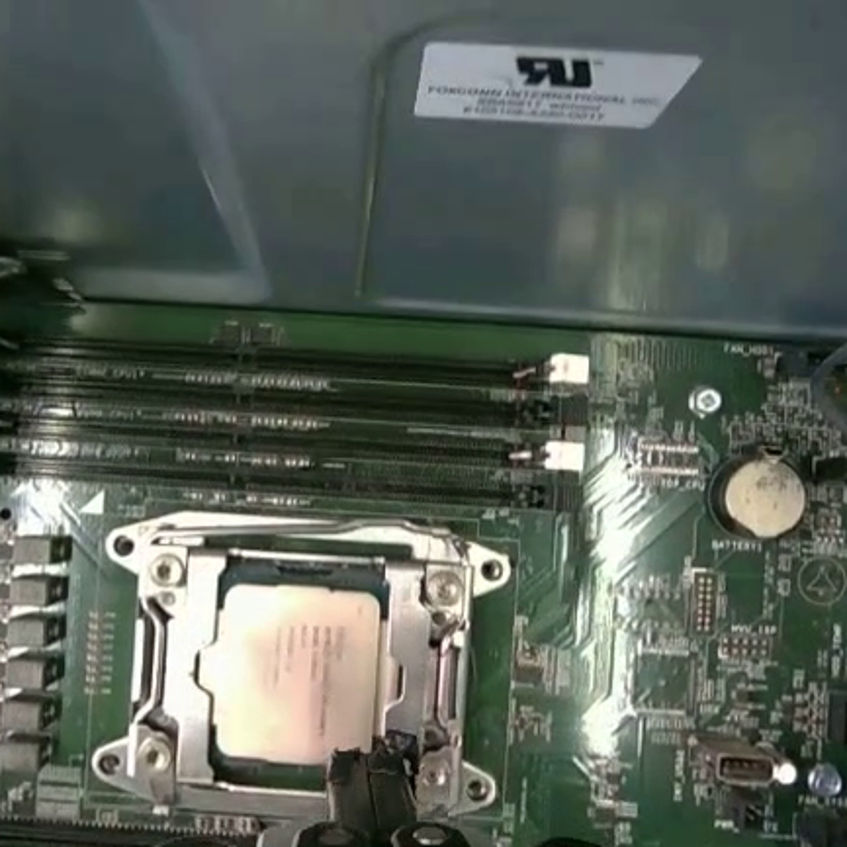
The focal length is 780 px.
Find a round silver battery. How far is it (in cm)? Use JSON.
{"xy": [765, 495], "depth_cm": 19.4}
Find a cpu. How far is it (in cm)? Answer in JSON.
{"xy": [290, 664], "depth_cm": 19.2}
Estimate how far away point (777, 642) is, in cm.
19.9
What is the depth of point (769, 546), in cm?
20.0
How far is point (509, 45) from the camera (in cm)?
8.4
